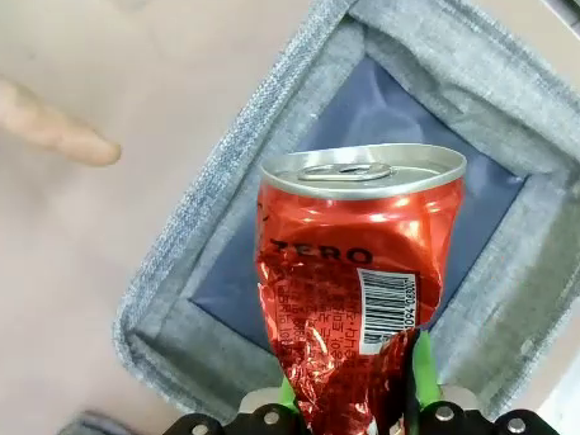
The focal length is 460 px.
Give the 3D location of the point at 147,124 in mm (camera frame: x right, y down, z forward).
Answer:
(-99, -64, 305)

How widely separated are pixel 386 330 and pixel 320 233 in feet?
0.099

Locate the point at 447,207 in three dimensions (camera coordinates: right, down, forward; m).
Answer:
(0.038, -0.003, 0.107)

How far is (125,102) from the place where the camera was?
30.4cm

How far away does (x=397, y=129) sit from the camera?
310mm

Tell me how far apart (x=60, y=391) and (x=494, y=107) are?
0.364m

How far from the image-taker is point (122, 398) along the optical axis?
1.004 feet

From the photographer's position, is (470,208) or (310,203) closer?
(310,203)

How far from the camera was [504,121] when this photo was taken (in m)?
0.275

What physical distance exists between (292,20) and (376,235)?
0.834 feet

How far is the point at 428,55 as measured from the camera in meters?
0.255

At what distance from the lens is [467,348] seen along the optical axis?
1.011ft

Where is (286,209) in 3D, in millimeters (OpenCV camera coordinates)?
(-1, -2, 108)

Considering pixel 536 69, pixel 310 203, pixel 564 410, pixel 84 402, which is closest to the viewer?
pixel 310 203

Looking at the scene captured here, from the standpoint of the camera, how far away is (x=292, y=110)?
29.6 cm

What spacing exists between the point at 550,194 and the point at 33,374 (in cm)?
41.6

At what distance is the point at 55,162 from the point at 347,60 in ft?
0.712

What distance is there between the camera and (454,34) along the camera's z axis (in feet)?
0.809

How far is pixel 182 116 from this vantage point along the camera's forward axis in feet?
1.007

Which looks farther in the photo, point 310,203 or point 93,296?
point 93,296

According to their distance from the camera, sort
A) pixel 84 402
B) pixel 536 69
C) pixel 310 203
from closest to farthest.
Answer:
pixel 310 203 < pixel 536 69 < pixel 84 402

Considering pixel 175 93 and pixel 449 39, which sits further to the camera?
pixel 175 93
